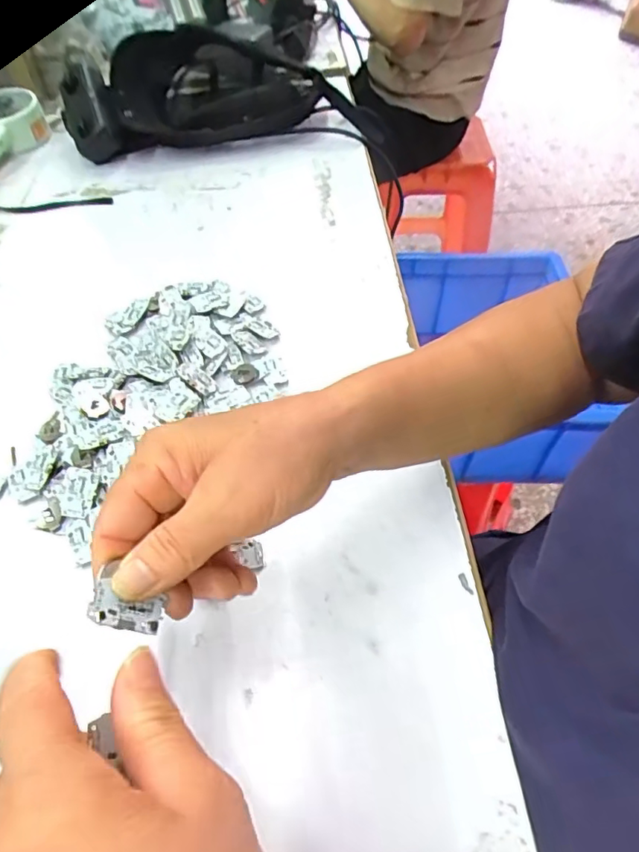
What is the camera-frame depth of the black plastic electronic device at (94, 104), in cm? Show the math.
Edge pixels: (70, 58), (104, 163)
Actual size parallel to the image plane ≈ 11.8 cm
Size in the image = sqrt((104 - 70)^2 + (163 - 58)^2) = 110 px
Focal length ≈ 550 px
Distance = focal length * actual size / size in the image = 550 * 11.8 / 110 = 59.0 cm
